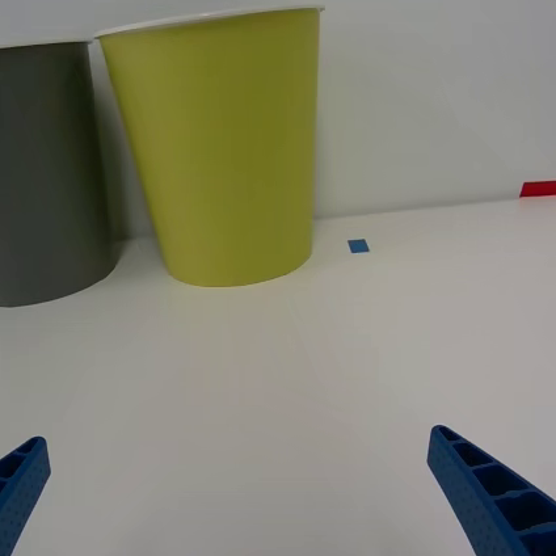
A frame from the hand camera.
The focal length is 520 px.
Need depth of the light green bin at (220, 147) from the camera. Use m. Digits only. 0.425
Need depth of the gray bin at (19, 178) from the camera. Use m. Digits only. 0.450
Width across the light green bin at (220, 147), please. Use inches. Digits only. 6.6
